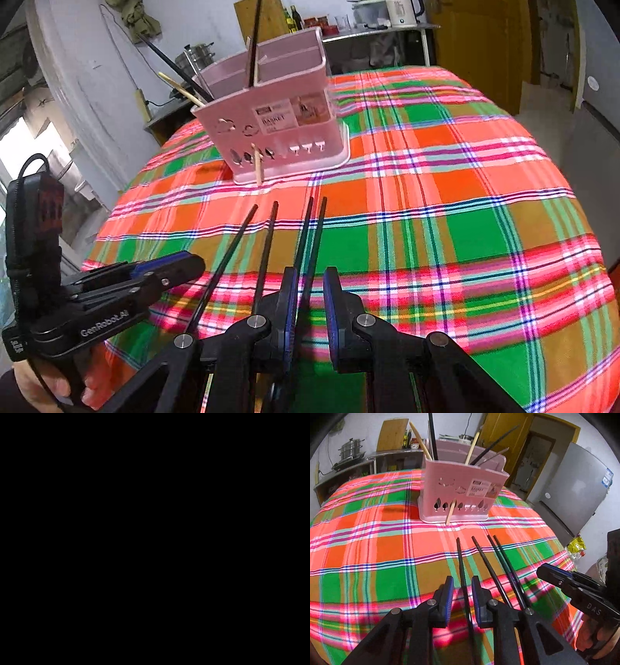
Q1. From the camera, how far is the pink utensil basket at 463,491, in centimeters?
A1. 17.7

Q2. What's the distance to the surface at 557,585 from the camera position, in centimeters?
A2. 11.0

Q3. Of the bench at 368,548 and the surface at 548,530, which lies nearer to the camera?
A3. bench at 368,548

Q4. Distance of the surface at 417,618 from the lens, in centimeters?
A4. 6.2

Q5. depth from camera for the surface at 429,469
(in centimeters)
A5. 12.9

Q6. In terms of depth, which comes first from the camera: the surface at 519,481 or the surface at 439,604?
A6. surface at 439,604

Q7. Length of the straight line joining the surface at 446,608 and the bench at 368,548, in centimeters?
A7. 14.6

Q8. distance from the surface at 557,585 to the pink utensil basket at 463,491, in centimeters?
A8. 19.5

